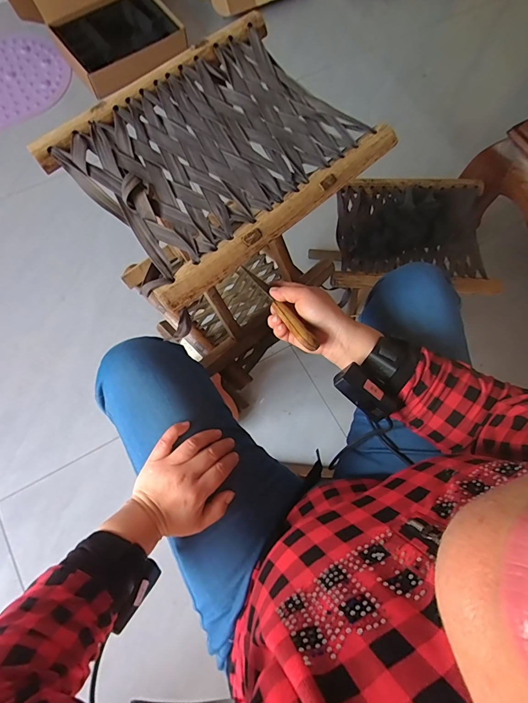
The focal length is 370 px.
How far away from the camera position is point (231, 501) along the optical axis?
0.41 m

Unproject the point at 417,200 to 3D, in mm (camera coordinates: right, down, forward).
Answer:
(289, -285, 689)

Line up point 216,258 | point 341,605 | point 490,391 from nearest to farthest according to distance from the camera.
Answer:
point 341,605 → point 216,258 → point 490,391

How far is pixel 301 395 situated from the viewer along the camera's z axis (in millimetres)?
928

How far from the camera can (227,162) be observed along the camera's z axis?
1.280ft

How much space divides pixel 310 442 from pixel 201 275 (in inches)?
26.01

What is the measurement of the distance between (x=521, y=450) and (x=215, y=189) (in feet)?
1.24

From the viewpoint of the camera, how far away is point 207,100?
0.41m

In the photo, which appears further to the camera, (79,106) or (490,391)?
(79,106)

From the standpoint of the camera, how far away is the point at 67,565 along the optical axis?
322 mm

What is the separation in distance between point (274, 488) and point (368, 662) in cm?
33.1

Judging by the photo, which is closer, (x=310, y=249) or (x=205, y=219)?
(x=205, y=219)

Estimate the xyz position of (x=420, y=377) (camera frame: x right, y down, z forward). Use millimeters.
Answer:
(172, 28, 401)

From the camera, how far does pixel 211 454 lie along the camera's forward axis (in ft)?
1.35

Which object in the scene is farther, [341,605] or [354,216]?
[354,216]

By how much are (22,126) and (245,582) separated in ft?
4.80

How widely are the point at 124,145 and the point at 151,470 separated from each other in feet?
1.16

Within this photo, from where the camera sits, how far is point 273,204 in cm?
36.7

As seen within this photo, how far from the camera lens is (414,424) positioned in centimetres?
42.3

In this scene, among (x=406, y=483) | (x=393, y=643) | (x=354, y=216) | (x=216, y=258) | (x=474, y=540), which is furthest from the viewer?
(x=354, y=216)

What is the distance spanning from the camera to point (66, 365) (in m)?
0.94

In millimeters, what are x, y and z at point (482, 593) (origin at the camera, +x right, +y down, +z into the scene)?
(50, 56, 84)

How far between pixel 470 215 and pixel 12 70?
1.58m
